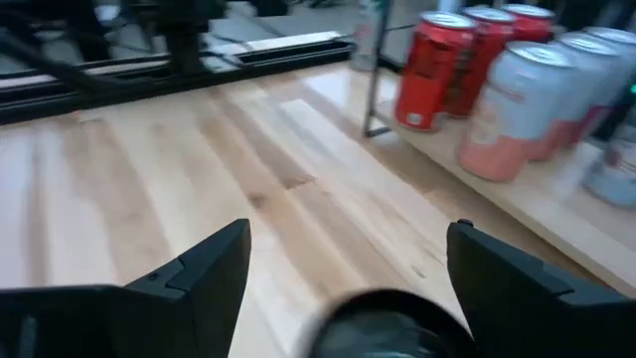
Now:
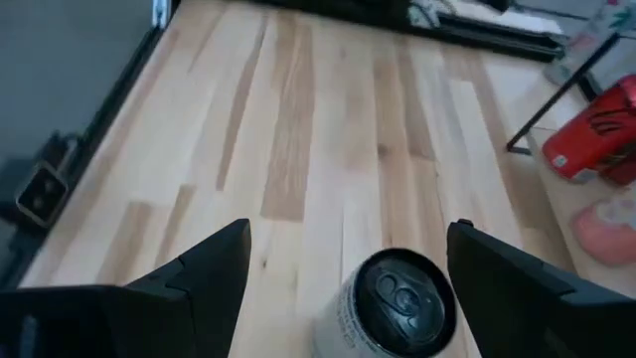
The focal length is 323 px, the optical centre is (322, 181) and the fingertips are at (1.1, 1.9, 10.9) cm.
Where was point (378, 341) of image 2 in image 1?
out of view
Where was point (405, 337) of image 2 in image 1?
out of view
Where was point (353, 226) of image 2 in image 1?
[271, 300]
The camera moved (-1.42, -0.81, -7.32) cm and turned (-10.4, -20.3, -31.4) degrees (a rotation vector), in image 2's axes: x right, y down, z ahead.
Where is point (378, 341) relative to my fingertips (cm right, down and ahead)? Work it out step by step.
Same point in image 1: out of view, so can't triangulate
Depth ≈ 15.2 cm
Right of the camera = (x - centre x) × depth / focal length = (378 - 322) × 15.2 / 323 = 2.6 cm
Down from the camera = (y - centre y) × depth / focal length = (341 - 181) × 15.2 / 323 = 7.5 cm
Offset = (right, down, depth) - fingertips = (2.6, 7.5, 15.2) - (1.1, 1.9, 10.9) = (1.5, 5.6, 4.3) cm
If I closed now, would that point be between the fingertips? no
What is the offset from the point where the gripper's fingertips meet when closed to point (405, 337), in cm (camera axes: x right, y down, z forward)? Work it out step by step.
Same point in image 1: out of view, so can't triangulate
Depth ≈ 15.2 cm
Right of the camera = (x - centre x) × depth / focal length = (405 - 322) × 15.2 / 323 = 3.9 cm
Down from the camera = (y - centre y) × depth / focal length = (337 - 181) × 15.2 / 323 = 7.3 cm
Offset = (right, down, depth) - fingertips = (3.9, 7.3, 15.2) - (1.1, 1.9, 10.9) = (2.8, 5.4, 4.3) cm
If I closed now, would that point be between the fingertips? no
